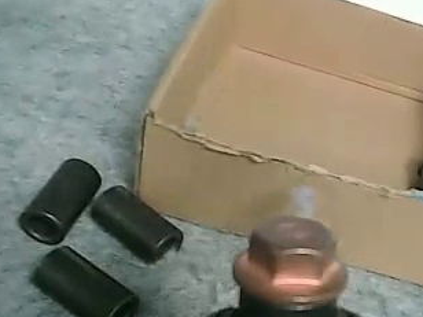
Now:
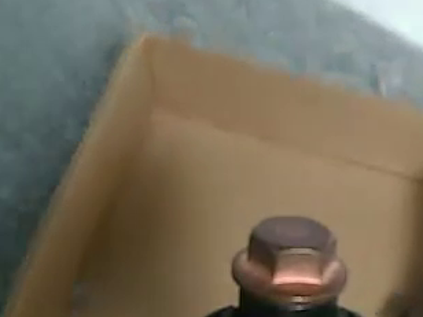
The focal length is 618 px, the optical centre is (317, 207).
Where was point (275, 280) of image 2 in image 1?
moved
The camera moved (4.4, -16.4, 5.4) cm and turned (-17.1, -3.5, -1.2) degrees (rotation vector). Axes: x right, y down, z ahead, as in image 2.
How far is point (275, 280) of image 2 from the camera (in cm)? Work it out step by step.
Same point in image 1: it moved, so can't triangulate
Depth ≈ 10.6 cm
